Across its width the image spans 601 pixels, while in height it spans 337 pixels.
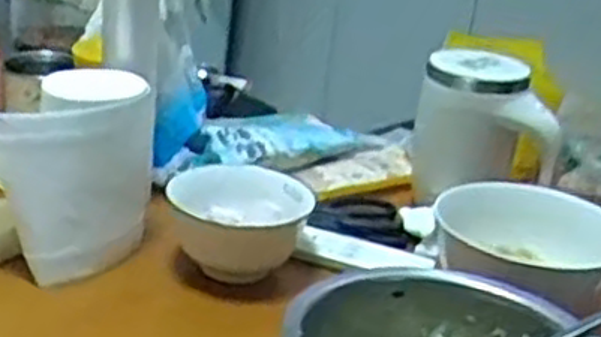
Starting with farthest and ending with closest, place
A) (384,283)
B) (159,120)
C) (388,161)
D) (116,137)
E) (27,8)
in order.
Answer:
(27,8)
(388,161)
(159,120)
(116,137)
(384,283)

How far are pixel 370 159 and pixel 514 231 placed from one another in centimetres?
24.9

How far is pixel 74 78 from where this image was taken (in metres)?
0.766

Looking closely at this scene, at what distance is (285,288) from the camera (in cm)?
78.2

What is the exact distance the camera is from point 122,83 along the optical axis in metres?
0.772

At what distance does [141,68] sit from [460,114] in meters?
0.288

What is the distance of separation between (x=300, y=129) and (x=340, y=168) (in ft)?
0.191

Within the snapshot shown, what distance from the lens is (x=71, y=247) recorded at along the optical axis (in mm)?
712

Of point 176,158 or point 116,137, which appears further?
point 176,158

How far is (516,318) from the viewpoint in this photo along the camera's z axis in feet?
2.024

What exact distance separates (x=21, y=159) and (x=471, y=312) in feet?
1.056

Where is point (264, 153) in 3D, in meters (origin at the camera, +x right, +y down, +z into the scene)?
(-0.034, -0.014, 0.933)

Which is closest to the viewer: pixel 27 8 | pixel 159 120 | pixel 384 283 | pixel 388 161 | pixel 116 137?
pixel 384 283

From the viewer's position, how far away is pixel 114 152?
73.7 cm

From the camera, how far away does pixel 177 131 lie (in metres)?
0.940

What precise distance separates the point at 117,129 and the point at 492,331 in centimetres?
30.9

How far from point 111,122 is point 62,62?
0.339 metres

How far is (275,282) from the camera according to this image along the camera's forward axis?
0.782 meters

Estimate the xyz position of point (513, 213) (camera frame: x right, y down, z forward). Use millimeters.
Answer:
(164, 35, 765)

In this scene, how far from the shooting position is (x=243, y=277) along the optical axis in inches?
29.32

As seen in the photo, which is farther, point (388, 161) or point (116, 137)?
point (388, 161)

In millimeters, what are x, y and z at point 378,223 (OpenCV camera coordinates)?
(68, 49, 858)
